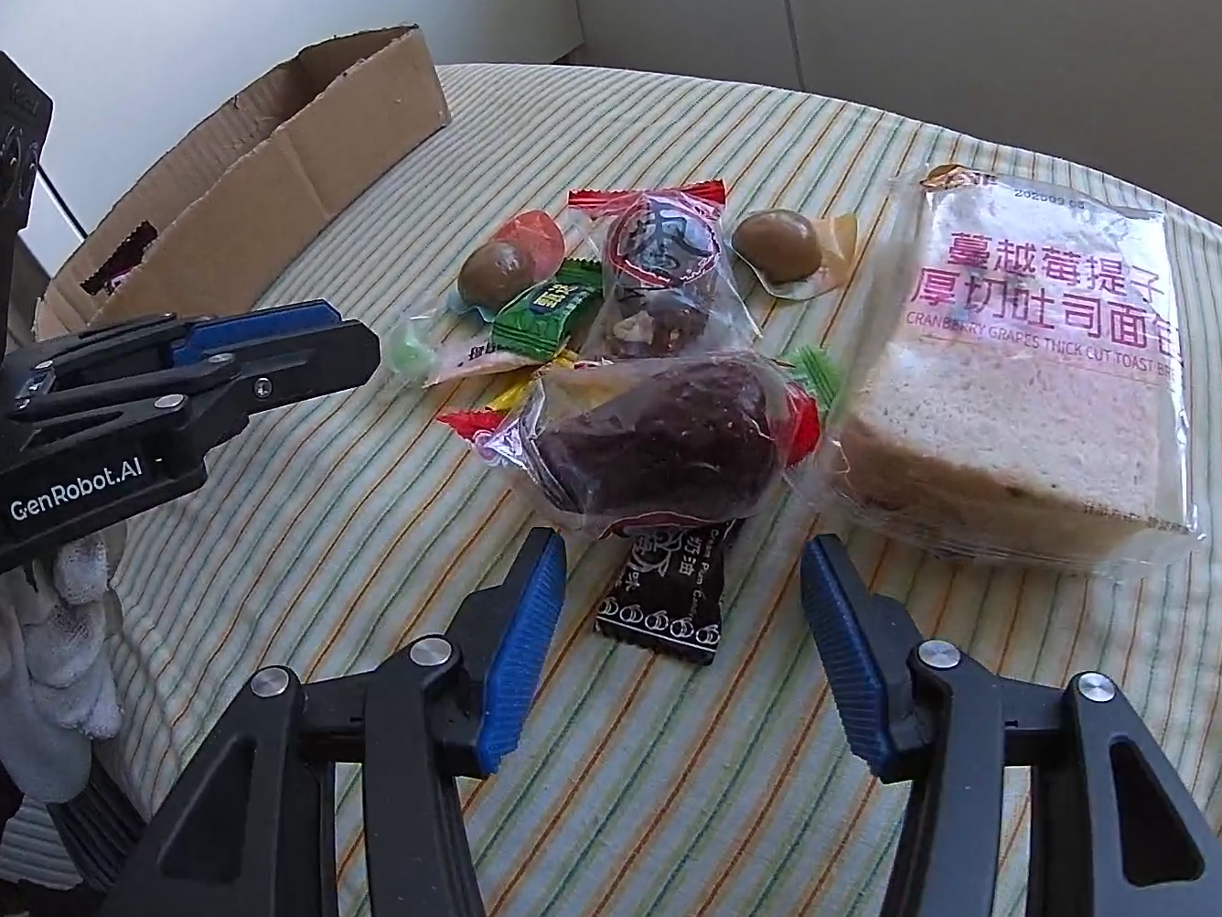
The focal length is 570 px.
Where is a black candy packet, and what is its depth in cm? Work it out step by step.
Pixel: (661, 606)
Endpoints: (620, 573), (720, 592)
Span in pixels = sqrt((720 - 620)^2 + (592 - 573)^2) = 102 px
Actual span: about 2.3 cm
Depth = focal length * actual span / span in pixels = 570 * 2.3 / 102 = 12.9 cm
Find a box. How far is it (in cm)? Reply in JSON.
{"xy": [219, 218], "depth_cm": 17.0}
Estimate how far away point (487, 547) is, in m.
0.137
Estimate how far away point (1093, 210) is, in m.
0.124
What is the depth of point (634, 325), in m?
0.147
